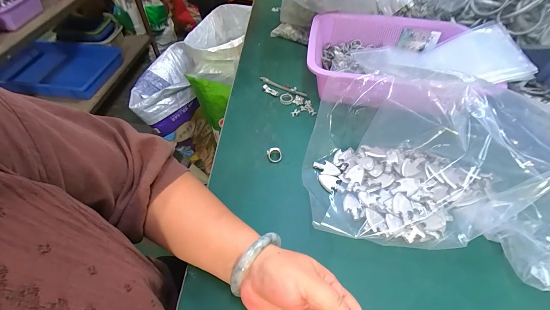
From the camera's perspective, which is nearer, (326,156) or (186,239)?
(186,239)

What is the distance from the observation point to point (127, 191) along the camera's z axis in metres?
0.280

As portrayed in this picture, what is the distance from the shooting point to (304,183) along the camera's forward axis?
1.203 ft

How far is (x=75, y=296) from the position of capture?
164 millimetres

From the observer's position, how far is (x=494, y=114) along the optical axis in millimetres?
298

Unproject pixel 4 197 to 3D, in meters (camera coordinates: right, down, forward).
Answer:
(-0.162, 0.025, 0.153)

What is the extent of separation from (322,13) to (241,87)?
22.6 cm

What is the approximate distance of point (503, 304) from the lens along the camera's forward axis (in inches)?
10.92

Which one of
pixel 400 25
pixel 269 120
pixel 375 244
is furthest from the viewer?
pixel 400 25

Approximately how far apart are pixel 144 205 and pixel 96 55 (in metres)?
1.478

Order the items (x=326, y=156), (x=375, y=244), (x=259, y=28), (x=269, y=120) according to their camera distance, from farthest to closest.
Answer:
(x=259, y=28), (x=269, y=120), (x=326, y=156), (x=375, y=244)

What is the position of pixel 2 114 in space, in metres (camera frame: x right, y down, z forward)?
(-0.179, -0.027, 0.170)

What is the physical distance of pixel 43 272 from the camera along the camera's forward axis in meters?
0.156

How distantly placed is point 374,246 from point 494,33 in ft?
1.463

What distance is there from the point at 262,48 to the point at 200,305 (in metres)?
0.515

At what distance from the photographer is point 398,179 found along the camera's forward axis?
13.58 inches

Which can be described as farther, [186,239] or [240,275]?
[186,239]

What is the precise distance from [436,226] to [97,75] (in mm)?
1680

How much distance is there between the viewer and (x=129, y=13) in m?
1.420

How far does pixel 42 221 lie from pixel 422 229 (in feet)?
1.204

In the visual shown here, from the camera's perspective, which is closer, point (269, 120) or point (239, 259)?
point (239, 259)

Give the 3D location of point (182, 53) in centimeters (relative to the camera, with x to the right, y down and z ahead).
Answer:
(-32.7, -36.1, 91.5)

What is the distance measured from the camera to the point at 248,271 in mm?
233
